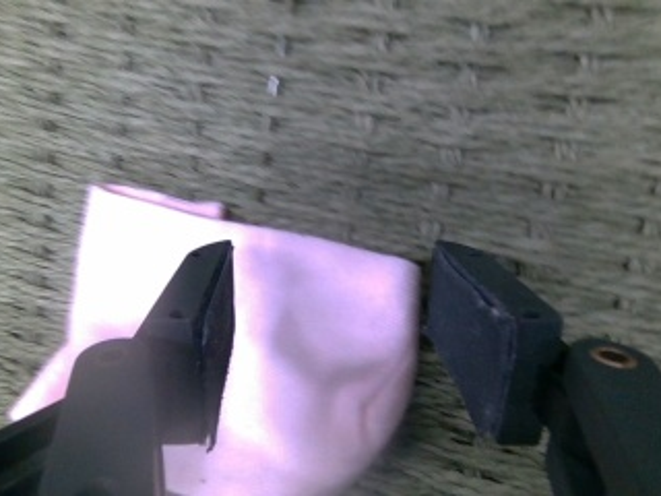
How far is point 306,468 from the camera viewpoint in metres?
0.120

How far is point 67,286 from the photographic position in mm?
143

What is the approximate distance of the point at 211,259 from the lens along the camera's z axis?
88mm

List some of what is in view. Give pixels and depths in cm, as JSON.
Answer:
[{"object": "pink sock", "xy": [300, 342], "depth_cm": 10.1}]

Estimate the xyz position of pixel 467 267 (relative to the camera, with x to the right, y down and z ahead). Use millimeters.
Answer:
(26, 4, 87)

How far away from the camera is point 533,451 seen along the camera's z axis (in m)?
0.125

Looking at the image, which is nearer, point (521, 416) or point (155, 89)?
point (521, 416)

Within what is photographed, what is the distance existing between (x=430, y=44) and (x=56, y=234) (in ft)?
0.421

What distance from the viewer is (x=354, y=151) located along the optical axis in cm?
12.5

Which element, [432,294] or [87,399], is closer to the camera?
[87,399]

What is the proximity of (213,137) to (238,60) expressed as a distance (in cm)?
2.3

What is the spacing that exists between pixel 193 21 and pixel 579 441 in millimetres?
133

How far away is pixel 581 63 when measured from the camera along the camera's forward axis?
0.114 meters

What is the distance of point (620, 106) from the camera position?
0.114 metres

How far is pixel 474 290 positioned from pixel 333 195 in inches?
2.24

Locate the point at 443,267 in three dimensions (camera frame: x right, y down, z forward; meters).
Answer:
(0.022, 0.004, 0.092)

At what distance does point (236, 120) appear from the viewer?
0.128 metres

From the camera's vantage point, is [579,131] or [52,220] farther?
[52,220]
